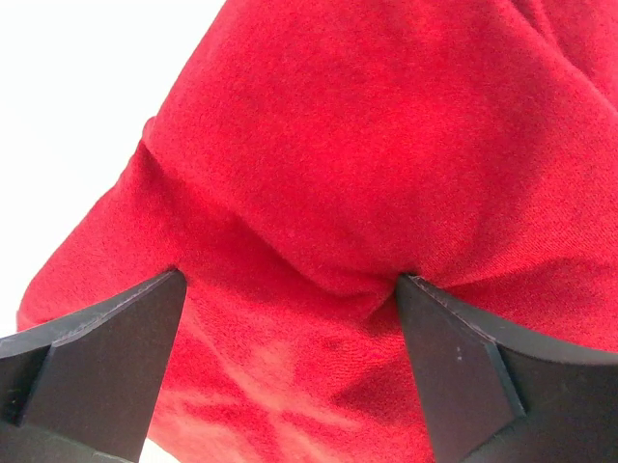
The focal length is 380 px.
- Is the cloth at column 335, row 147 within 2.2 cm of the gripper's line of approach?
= Nope.
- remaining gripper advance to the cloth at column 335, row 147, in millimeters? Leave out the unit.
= 23
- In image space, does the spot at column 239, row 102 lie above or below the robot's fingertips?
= Above.
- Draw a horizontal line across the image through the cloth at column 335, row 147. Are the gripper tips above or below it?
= Below.
